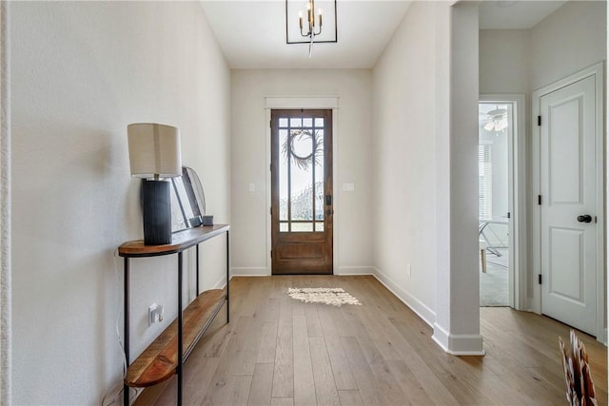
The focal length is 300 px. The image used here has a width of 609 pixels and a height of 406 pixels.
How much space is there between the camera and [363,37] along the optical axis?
342 cm

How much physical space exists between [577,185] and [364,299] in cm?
213

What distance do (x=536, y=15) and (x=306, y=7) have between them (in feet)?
6.91

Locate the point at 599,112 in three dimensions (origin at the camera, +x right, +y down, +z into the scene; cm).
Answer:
(230, -70, 230)

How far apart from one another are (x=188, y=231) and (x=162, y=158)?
30.9 inches

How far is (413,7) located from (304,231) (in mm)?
2871

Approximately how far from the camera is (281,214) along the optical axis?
421cm

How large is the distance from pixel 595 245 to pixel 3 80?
3571mm

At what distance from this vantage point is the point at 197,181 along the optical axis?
8.39ft

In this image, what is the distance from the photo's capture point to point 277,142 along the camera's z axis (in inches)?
165

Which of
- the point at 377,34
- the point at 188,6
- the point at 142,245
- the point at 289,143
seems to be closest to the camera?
the point at 142,245

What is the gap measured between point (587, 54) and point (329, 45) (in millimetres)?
2411

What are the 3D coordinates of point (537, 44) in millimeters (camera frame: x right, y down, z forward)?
(2209, -1509, 2805)

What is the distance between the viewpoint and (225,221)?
3826 millimetres

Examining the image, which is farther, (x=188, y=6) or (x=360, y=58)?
(x=360, y=58)

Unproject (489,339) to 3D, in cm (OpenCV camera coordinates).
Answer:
(141, 104, 225)

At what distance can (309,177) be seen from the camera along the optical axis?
4.21 metres

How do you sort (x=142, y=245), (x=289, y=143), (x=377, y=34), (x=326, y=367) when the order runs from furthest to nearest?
(x=289, y=143) > (x=377, y=34) > (x=326, y=367) > (x=142, y=245)

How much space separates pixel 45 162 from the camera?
1.01 metres

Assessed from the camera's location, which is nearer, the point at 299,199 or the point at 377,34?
the point at 377,34

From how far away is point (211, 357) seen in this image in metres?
1.97

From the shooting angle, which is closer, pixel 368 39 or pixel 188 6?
pixel 188 6

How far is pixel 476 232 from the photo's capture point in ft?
6.60
